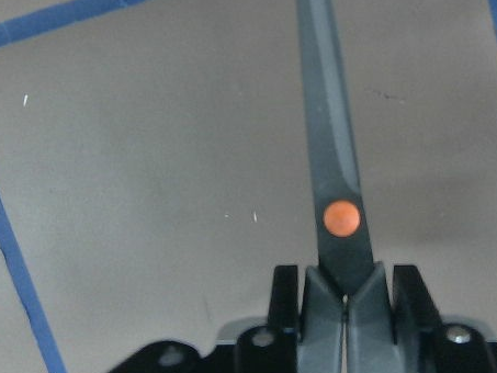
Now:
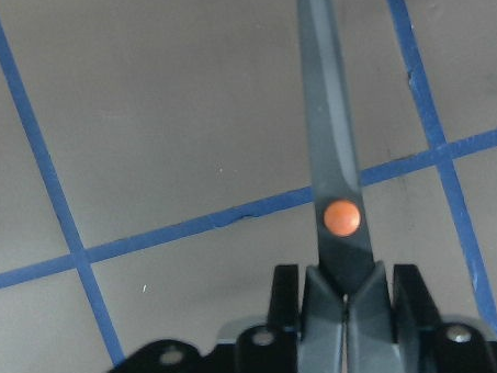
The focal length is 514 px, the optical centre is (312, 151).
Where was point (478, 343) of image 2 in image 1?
on the gripper
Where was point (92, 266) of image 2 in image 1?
out of view
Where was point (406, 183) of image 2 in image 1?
out of view
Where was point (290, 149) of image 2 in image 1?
out of view
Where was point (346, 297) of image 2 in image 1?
moved
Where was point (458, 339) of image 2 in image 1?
on the gripper
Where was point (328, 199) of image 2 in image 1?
moved
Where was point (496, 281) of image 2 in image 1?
out of view
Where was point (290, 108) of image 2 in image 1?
out of view
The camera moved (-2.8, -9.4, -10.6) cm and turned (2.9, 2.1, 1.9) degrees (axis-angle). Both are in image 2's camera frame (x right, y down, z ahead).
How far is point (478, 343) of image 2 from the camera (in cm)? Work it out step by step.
Match in image 1: it moves with the camera, so can't triangulate
Estimated depth ≈ 10.4 cm
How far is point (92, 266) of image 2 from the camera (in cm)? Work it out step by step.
Match in image 1: out of view, so can't triangulate
Estimated depth ≈ 32.8 cm
